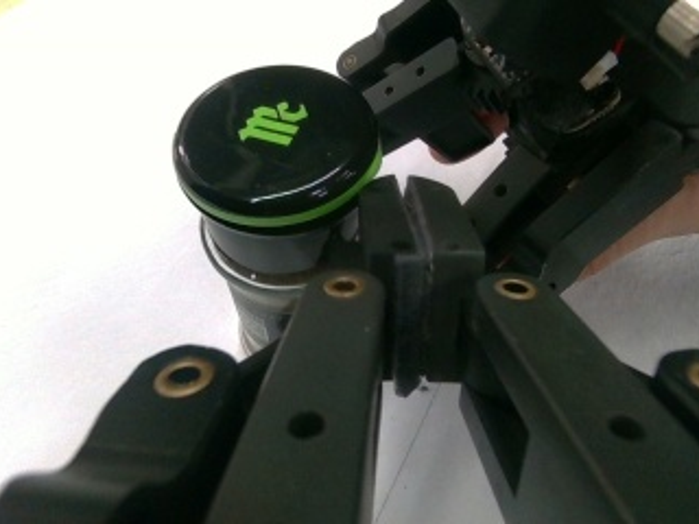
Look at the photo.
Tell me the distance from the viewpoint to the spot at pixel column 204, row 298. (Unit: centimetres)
about 19.2 cm
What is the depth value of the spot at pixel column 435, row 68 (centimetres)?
about 12.4 cm
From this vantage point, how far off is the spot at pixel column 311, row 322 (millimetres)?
about 71 mm
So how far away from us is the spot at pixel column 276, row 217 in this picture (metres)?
about 0.090 m
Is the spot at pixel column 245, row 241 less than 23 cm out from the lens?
yes
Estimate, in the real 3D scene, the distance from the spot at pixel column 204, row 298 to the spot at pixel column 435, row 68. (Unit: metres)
about 0.125 m
